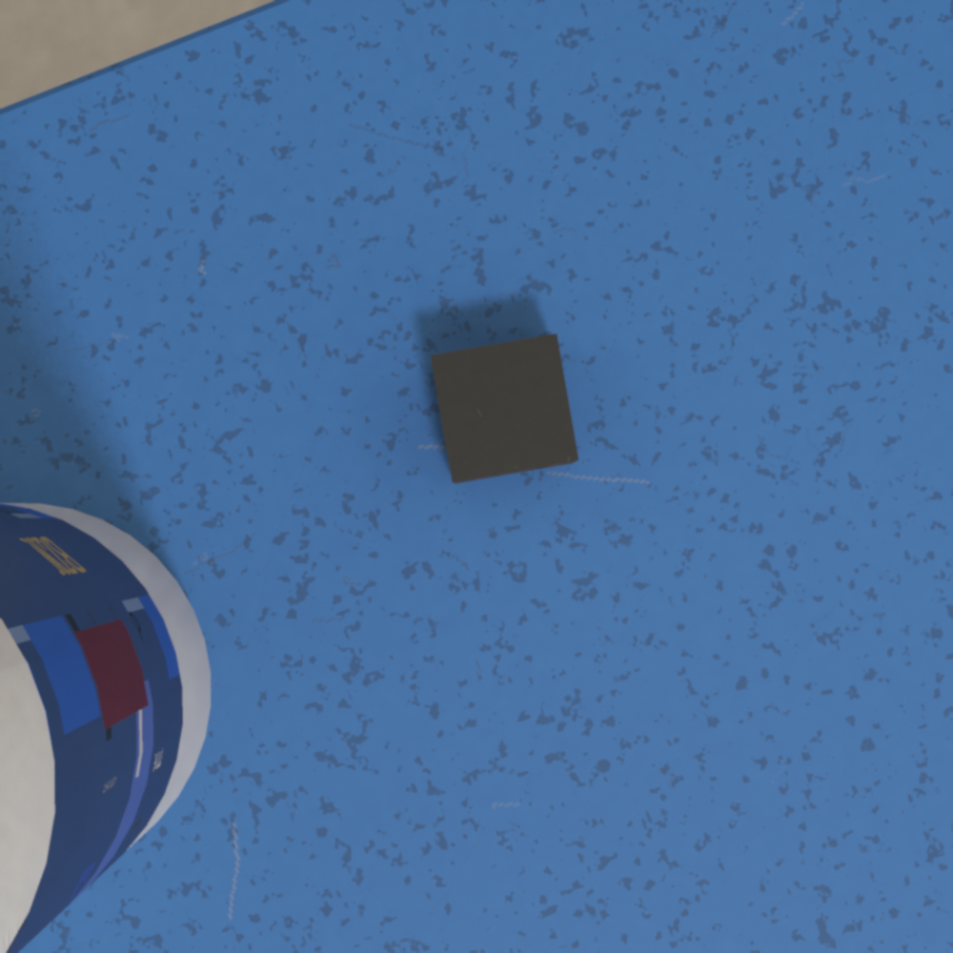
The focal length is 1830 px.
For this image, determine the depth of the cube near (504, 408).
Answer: 40.3 centimetres.
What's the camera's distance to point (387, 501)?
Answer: 43.1 centimetres.
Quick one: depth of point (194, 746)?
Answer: 41.5 centimetres.
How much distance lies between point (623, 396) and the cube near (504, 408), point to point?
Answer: 4.0 centimetres.
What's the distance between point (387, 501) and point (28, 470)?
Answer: 8.5 centimetres.
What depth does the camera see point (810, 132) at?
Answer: 43.2 centimetres.
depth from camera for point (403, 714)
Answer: 43.0 centimetres.
